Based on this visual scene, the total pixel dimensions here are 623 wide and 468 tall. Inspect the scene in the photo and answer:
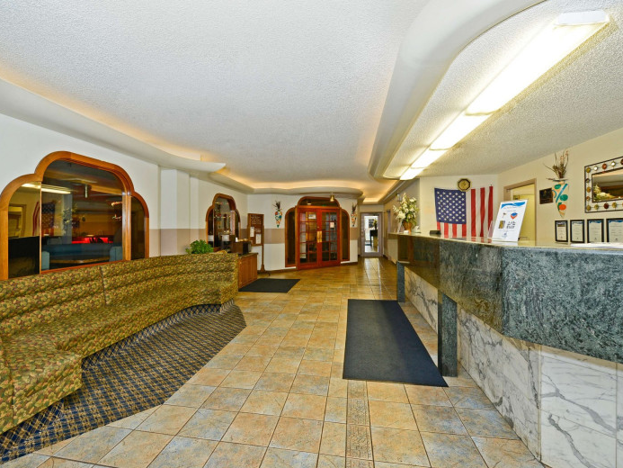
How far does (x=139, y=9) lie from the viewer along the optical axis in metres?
1.81

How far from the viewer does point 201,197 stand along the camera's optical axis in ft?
21.7

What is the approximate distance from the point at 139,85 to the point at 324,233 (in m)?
8.48

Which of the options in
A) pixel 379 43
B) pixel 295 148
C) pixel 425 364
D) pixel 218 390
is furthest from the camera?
pixel 295 148

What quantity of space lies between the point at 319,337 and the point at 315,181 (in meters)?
5.80

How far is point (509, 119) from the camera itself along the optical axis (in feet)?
11.3

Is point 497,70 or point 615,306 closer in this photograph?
point 615,306

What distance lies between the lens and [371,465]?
183 centimetres

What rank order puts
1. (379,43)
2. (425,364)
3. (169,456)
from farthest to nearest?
(425,364) → (379,43) → (169,456)

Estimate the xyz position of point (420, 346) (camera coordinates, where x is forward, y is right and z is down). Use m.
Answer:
(3.79, 1.41, 1.47)

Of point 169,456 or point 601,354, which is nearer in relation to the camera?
point 601,354

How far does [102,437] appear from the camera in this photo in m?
2.02

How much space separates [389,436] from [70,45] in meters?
3.84

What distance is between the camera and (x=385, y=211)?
13.8m

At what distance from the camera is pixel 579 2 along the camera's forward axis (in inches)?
66.5

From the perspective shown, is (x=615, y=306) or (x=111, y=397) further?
(x=111, y=397)

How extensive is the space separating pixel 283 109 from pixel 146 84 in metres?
1.45

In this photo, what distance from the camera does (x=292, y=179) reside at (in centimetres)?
830

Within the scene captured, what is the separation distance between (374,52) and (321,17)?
60 cm

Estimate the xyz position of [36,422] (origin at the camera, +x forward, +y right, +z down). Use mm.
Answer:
(2070, -2090, 1428)

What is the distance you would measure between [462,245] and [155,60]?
10.1 feet

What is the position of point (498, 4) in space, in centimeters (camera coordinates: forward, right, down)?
(152, 97, -119)

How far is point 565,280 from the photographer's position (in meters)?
1.57
